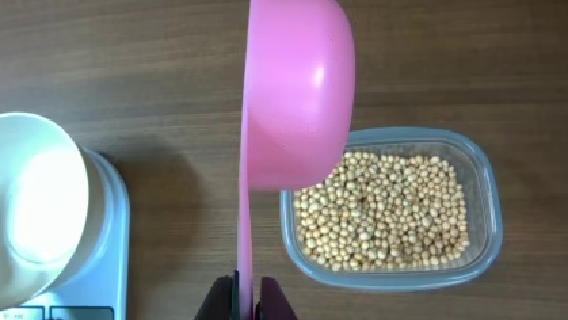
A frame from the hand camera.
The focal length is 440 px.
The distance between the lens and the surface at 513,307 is 38.5 cm.
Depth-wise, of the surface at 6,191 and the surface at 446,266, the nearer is the surface at 446,266.
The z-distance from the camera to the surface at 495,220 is 33.1 cm.
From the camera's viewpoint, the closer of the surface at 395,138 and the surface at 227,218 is the surface at 395,138.
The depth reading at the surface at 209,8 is 48.7 cm.
